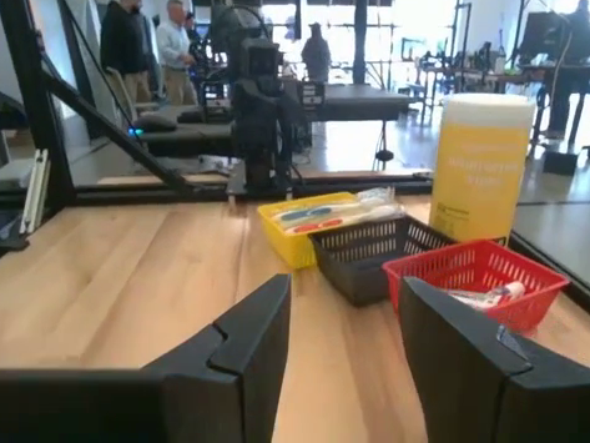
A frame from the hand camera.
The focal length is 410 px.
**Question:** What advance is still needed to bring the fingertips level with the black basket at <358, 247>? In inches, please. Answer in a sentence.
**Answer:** Moving straight along its axis, the tool tip reaches the level of the black basket at <358, 247> after 15.4 in.

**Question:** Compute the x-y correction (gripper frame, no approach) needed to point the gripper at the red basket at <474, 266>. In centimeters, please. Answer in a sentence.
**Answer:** Aligning the claw with the red basket at <474, 266> in the gripper frame takes 17.8 cm to the right and 16.2 cm down.

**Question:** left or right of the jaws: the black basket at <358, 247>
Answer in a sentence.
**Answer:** The lateral correction needed for the black basket at <358, 247> is to the right.

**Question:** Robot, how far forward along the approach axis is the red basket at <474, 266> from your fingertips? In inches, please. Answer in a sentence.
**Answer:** Moving straight along its axis, the tool tip reaches the level of the red basket at <474, 266> after 13.2 in.

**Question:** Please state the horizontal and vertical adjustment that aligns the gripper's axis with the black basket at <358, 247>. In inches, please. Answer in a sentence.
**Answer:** The sideways and vertical offset from the gripper's axis to the black basket at <358, 247> is 1.8 in to the right and 6.4 in down.

